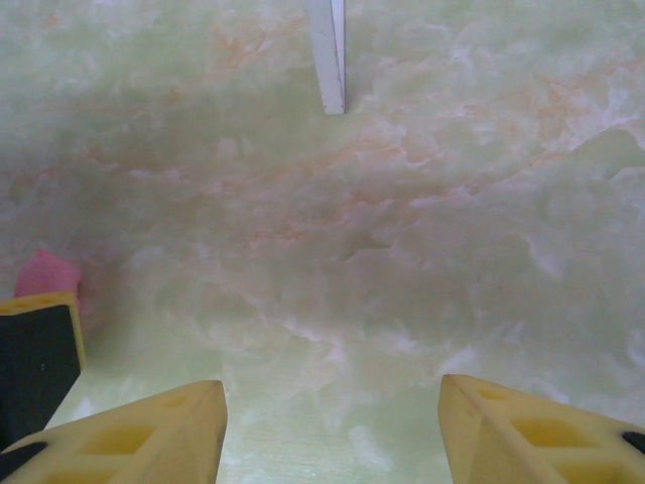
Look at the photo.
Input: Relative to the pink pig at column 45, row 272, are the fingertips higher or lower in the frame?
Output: lower
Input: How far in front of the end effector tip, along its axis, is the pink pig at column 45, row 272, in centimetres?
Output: 11.8 cm
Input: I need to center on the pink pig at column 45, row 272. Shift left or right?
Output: left
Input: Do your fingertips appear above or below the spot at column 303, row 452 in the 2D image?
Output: above
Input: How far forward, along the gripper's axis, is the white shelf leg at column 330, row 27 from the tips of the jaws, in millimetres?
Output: 126 mm
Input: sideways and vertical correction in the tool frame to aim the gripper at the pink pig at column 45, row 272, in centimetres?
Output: left 15.6 cm and down 3.3 cm
